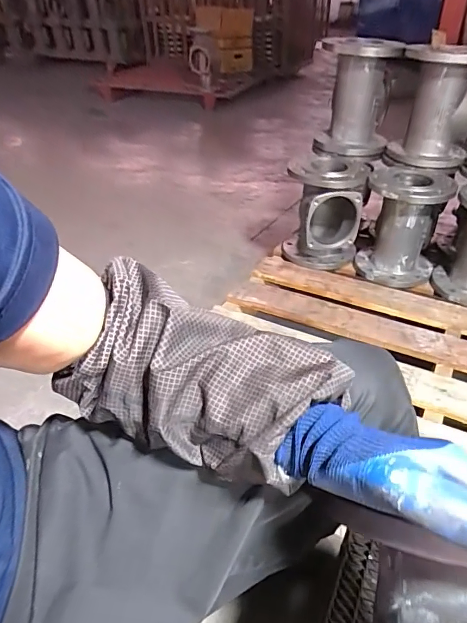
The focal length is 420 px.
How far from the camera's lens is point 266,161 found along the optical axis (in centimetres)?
243.6

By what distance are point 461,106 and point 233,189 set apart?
113.5 cm

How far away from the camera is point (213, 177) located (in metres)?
2.223

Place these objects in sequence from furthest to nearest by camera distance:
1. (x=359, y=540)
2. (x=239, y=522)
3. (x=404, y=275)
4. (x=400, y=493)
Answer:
(x=404, y=275) > (x=359, y=540) > (x=239, y=522) > (x=400, y=493)

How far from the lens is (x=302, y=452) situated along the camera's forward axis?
262mm

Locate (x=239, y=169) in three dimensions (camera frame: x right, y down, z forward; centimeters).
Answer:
(5.4, -70.3, 233.9)

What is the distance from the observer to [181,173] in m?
2.206

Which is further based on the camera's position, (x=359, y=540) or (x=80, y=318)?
(x=359, y=540)

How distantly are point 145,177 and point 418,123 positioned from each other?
144.0cm

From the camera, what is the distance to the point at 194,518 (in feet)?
1.085

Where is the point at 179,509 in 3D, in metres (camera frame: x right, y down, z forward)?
(-0.043, 0.166, 0.333)

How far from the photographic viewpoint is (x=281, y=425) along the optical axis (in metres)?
0.258

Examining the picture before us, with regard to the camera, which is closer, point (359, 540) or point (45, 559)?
point (45, 559)

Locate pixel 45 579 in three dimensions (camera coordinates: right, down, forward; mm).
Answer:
(-139, 202, 301)

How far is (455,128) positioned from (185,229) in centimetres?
104.4

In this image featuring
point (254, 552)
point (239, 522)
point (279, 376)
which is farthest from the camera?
point (254, 552)

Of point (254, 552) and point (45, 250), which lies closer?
point (45, 250)

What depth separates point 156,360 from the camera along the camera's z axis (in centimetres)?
29.6

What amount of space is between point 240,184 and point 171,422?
1939 millimetres

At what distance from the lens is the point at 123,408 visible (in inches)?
12.51

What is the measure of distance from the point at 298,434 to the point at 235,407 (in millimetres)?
49

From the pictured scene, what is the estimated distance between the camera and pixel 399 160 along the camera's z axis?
46.27 inches

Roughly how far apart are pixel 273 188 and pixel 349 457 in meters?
1.938
